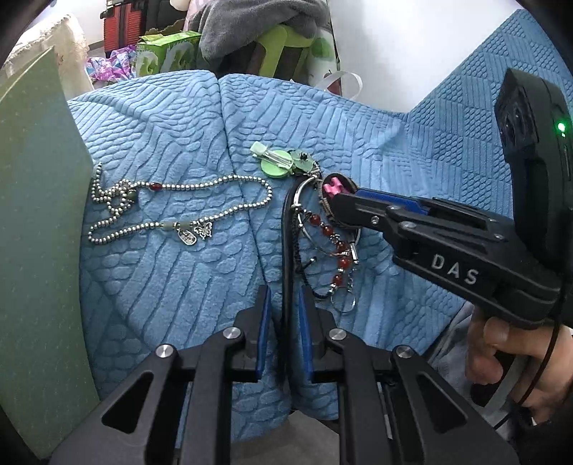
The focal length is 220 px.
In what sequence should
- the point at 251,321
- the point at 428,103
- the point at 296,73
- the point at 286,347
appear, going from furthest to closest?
the point at 296,73, the point at 428,103, the point at 286,347, the point at 251,321

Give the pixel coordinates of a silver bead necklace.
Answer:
(179, 207)

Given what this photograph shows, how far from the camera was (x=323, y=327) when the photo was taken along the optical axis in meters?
0.08

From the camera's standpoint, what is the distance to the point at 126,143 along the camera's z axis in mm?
134

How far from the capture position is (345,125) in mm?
235

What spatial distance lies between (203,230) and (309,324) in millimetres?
84

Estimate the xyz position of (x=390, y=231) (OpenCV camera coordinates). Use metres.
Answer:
(0.051, -0.002, 0.097)

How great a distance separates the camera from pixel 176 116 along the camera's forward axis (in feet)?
0.52

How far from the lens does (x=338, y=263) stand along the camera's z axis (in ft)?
0.49

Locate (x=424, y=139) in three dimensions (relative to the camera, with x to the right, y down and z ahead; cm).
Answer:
(25.8, -17.8, 31.7)

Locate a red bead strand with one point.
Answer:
(335,238)

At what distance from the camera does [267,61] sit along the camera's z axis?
43.1 centimetres

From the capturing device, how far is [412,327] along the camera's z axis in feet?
0.51

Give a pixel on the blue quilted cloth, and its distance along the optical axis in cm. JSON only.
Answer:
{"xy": [172, 279], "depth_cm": 11.1}

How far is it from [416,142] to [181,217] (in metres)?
0.39

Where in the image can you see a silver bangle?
[299, 190]

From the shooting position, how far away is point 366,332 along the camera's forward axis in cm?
13.7

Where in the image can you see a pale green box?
[32, 215]

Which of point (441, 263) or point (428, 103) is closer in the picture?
point (441, 263)

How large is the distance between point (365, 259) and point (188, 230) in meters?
0.13

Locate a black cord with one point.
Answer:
(287, 243)

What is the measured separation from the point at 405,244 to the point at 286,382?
0.324 ft

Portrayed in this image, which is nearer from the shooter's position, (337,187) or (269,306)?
(269,306)
